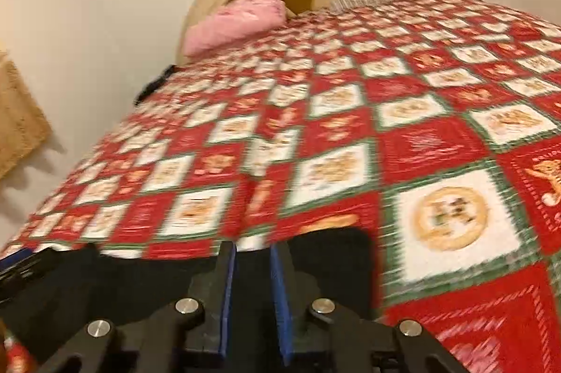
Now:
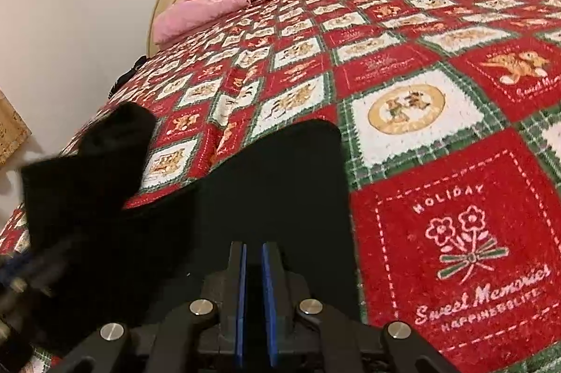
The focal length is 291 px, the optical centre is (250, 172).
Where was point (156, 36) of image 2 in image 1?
[187, 48]
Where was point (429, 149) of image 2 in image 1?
[465, 274]
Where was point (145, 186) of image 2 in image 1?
[172, 233]
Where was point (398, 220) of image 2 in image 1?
hidden
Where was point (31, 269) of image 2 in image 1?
on the gripper
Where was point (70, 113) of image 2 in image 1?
[94, 115]
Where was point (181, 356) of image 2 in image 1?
on the gripper
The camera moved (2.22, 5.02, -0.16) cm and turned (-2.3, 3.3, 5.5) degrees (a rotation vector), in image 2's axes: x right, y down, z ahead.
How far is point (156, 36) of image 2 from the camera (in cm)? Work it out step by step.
Match in image 1: (187, 48)
Lens distortion: too large to triangulate
Depth by eye: about 143.5 cm
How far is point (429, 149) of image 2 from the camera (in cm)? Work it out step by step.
Match in image 1: (465, 274)
Lens distortion: too large to triangulate
Depth by eye: about 12.6 cm
